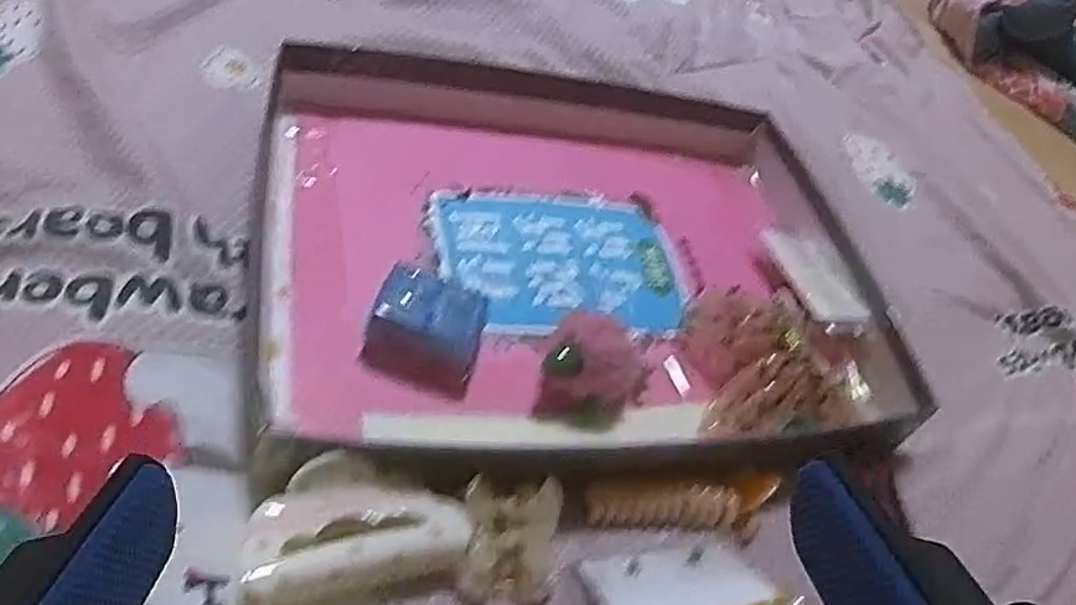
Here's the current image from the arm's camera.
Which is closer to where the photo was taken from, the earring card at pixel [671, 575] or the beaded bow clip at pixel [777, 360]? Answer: The earring card.
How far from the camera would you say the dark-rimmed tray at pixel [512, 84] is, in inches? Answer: Roughly 16.5 inches.
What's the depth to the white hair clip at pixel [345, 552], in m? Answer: Roughly 0.217 meters.
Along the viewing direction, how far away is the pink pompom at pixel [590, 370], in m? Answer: Roughly 0.293 meters.
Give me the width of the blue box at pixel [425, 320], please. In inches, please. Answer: Roughly 1.7 inches.
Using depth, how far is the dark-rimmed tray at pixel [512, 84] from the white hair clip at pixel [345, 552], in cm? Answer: Roughly 28.1 centimeters.
